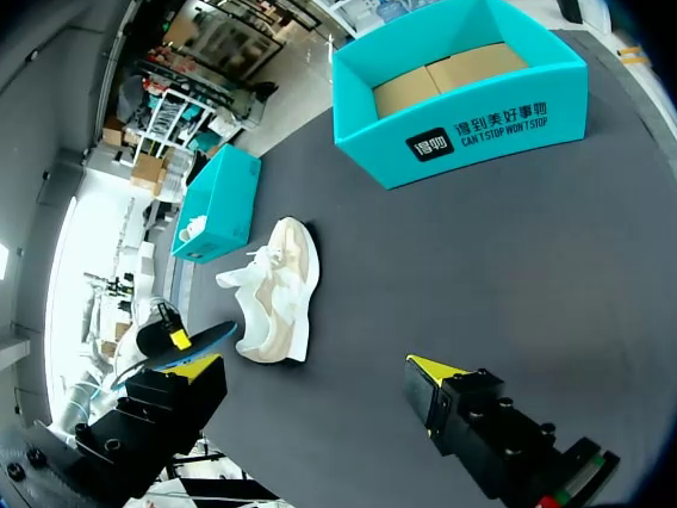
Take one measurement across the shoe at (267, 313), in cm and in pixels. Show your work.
Real size ≈ 21.3 cm
Edges: (267, 243), (267, 361)
Apparent size = 361 − 243 = 118 px
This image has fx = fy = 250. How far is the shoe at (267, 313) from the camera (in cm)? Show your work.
Distance = focal length × real size / apparent size = 250 × 21.3 / 118 = 45.1 cm
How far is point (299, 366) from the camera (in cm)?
45.5
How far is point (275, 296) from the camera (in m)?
0.415
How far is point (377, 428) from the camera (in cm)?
31.6
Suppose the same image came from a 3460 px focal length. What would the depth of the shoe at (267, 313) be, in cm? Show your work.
Distance = focal length × real size / apparent size = 3460 × 21.3 / 118 = 624.6 cm
